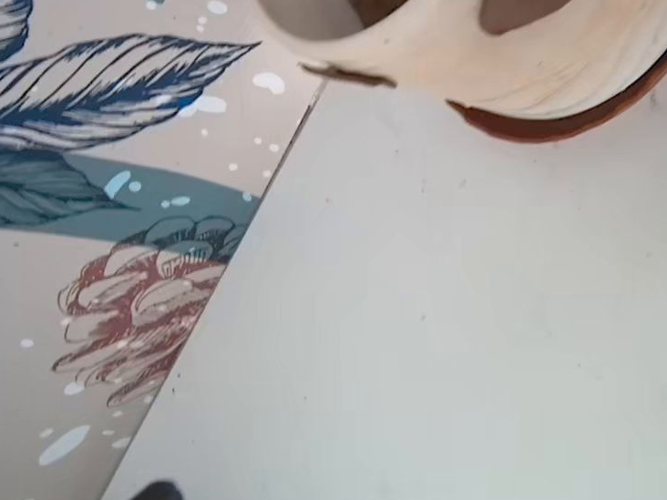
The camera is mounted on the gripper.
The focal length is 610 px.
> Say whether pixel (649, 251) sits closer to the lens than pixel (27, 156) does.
Yes.
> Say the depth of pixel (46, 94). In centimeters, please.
54.1
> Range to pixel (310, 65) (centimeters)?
26.9
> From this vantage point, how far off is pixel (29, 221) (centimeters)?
61.4
